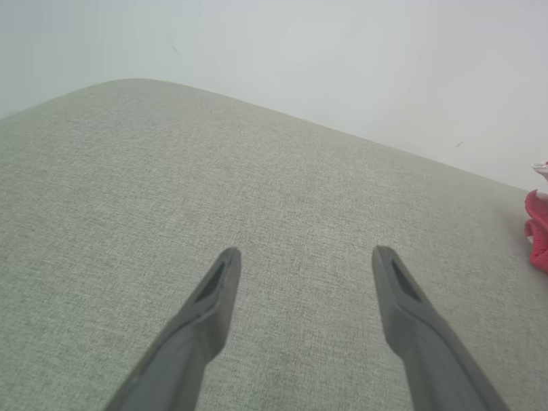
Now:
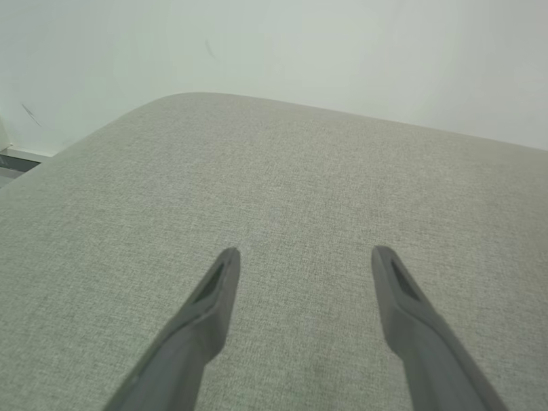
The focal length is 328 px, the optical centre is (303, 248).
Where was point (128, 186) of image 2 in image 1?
[72, 153]
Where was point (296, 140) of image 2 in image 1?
[242, 132]
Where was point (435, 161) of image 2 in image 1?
[363, 165]
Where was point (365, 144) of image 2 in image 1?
[304, 144]
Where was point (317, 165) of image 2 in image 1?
[258, 155]
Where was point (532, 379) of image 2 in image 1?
hidden
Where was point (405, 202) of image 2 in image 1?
[330, 193]
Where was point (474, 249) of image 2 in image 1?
[381, 236]
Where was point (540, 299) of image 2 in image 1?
[428, 278]
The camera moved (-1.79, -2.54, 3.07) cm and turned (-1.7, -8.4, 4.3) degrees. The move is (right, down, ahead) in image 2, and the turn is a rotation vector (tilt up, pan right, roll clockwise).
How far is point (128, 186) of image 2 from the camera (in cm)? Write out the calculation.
Same point in image 1: (72, 153)
Lens distortion: too large to triangulate
Depth by eye ≈ 26.6 cm
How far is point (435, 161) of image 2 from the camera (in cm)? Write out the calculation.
Same point in image 1: (363, 165)
Lens distortion: small
Without the rotation = (363, 165) rotated by (1.7, 8.4, -4.3) degrees = (408, 145)
Disparity in x = 408 − 435 = -27 px
Pixels from centre = 408 − 303 = 105 px
Depth = (focal length × move right − pixels from centre × move ahead) / disparity = (328 × (-1.79) − 105 × 3.07) / (-27) = (-587.12 − 322.35) / (-27) = -909.47 / (-27) = 33.7 cm
